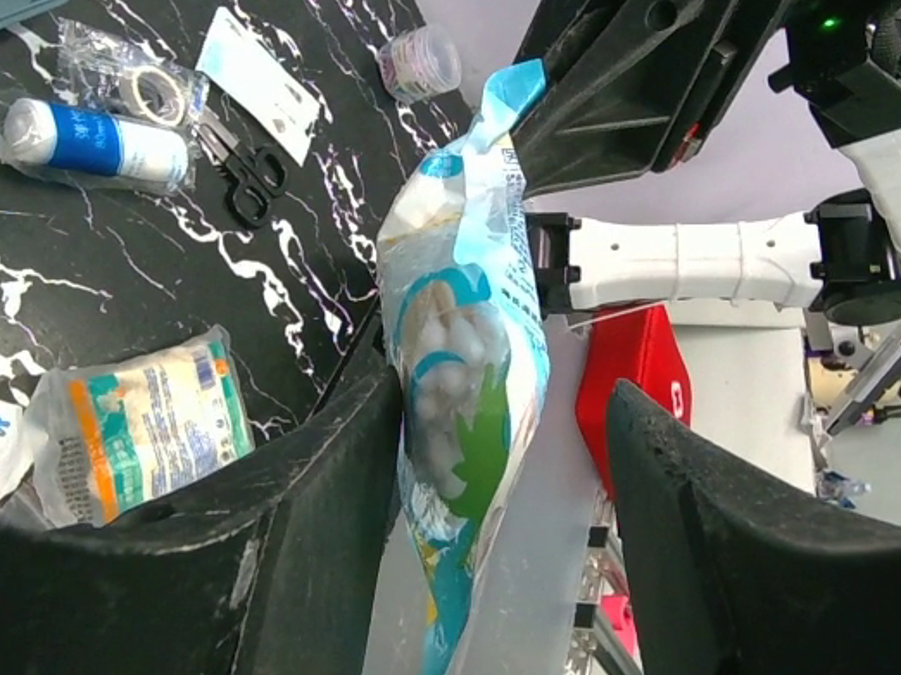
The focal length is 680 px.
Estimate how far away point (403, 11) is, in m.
0.661
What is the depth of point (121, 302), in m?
0.360
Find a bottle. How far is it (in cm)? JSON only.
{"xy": [57, 137], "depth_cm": 31.1}
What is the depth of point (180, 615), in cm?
5.4
